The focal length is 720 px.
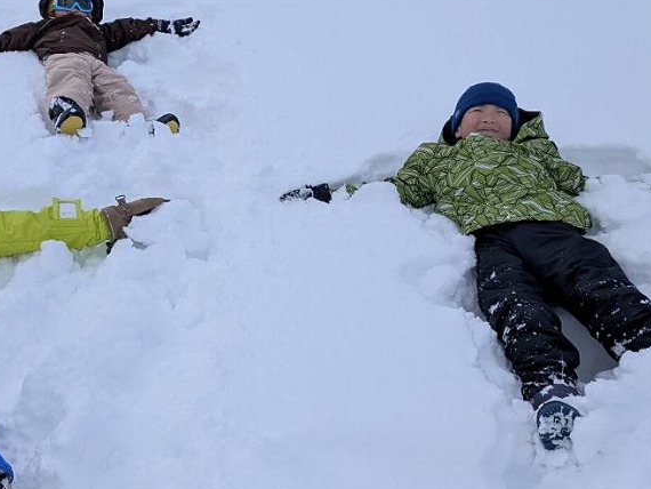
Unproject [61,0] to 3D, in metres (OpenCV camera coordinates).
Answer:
(-1.92, -1.79, 4.89)

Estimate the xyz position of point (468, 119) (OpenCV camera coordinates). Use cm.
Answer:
(64, -59, 349)

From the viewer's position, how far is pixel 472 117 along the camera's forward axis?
3.49m

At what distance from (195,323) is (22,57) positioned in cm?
316

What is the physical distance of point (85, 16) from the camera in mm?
4722

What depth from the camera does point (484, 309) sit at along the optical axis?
2.62 m

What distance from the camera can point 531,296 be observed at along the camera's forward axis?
256 cm

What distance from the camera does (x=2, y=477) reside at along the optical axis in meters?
1.80

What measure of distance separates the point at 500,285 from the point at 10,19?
4.20 metres

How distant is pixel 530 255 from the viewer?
283 cm

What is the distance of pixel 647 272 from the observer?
279 centimetres

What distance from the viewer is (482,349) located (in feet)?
7.75

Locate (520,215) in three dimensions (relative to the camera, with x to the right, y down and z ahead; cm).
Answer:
(71, -12, 295)

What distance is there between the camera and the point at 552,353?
2.32 meters
